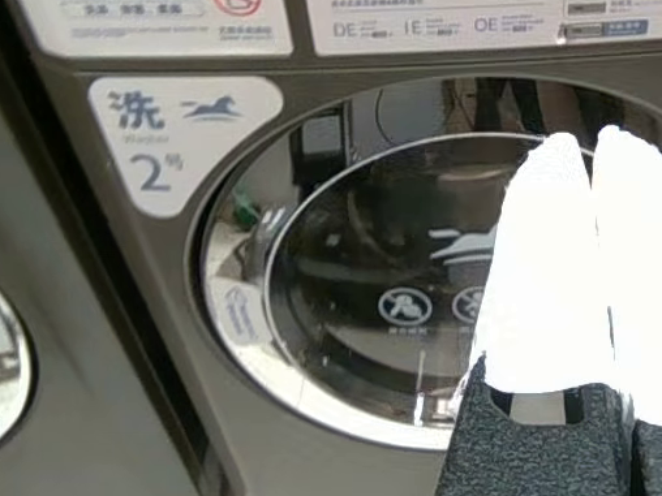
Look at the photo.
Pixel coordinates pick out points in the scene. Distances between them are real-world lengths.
Straight-line distance, the point at <250, 33> to the point at <540, 3>: 211mm.
In this image, the depth of the point at <13, 478> is roughly 1151mm.
The distance from the camera to the point at <302, 330> is 909mm.
The z-distance from the camera to the point at <68, 395> is 1036mm.
From the lens, the point at <540, 3> is about 594mm away.
In the comparison between the point at <250, 33> and the point at <41, 266>, the closer to the camera is the point at <250, 33>.
